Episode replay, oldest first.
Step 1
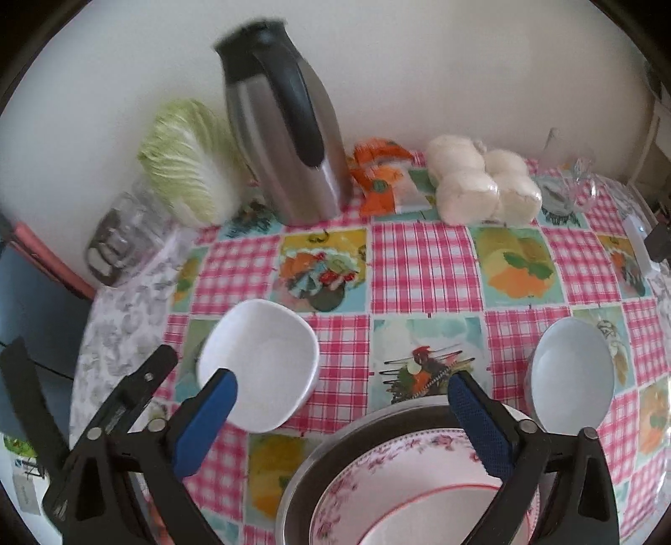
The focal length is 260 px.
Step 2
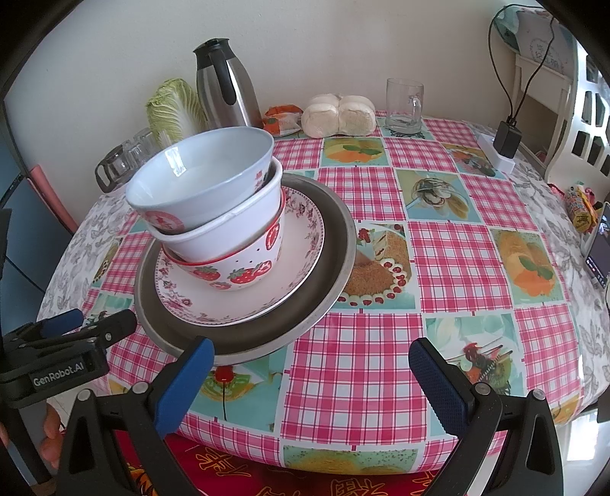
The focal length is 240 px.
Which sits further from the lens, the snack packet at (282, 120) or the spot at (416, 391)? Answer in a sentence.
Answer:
The snack packet at (282, 120) is deeper.
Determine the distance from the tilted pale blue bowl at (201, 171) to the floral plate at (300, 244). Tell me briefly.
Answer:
Straight line: 0.117 meters.
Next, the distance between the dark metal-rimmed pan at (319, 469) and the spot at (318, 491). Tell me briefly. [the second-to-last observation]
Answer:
~0.019 meters
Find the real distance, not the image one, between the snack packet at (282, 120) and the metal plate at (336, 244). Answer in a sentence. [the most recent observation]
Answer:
My estimate is 0.384 meters.
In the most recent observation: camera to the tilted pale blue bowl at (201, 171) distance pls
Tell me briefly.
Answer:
About 0.174 meters from the camera.
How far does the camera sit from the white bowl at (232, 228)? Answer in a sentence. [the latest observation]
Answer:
It's about 0.140 meters away.
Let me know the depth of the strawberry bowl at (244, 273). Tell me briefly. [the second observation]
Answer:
Somewhere near 0.176 meters.
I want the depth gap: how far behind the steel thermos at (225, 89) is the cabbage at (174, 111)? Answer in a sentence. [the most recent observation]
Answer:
My estimate is 0.068 meters.
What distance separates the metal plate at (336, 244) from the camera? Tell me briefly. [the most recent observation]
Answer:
Somewhere near 0.200 meters.
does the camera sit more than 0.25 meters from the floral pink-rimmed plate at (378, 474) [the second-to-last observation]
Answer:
nope
